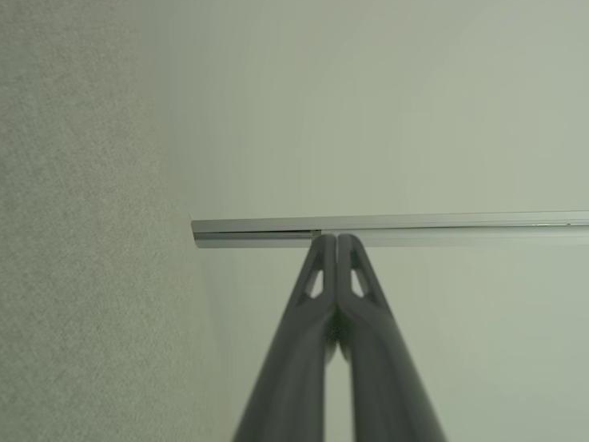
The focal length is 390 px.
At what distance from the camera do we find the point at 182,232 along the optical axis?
0.429 m

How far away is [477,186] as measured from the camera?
0.698 metres

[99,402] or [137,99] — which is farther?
[137,99]

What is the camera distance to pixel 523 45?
582 mm

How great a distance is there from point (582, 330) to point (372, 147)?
641mm

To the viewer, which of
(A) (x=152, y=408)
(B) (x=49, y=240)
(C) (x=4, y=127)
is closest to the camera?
(C) (x=4, y=127)

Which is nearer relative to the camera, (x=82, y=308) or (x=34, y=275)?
(x=34, y=275)

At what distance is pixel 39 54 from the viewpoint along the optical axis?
0.229 meters

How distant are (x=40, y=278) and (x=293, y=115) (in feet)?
1.724

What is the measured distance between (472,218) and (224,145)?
483 mm

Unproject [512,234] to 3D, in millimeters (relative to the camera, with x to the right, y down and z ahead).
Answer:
(431, 27, 730)

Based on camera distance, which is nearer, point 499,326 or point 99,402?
point 99,402

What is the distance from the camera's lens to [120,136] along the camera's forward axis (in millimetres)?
309

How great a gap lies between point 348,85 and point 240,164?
24.0 centimetres

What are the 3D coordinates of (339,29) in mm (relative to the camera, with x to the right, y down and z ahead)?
(71, -301, 613)

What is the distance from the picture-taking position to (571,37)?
568 mm

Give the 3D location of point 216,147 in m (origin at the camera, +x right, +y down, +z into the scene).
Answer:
(-0.136, -0.132, 0.727)

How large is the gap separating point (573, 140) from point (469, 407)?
0.697 metres

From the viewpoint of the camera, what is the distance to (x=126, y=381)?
0.968 ft

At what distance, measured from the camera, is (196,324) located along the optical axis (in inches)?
17.48

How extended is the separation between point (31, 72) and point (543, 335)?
38.85 inches

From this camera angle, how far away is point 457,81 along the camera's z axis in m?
0.621

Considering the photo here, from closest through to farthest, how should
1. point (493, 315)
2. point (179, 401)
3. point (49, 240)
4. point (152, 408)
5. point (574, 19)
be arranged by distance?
point (49, 240)
point (152, 408)
point (179, 401)
point (574, 19)
point (493, 315)
